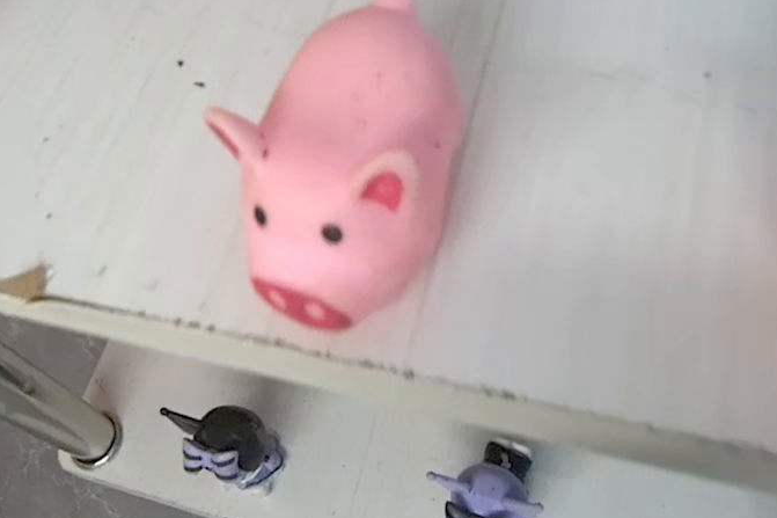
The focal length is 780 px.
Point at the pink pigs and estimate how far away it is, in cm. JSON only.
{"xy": [352, 153], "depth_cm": 10.8}
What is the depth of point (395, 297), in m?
0.124
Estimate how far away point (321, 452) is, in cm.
41.0
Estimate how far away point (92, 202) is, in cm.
14.6
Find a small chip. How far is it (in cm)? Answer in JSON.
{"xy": [20, 282], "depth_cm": 14.0}
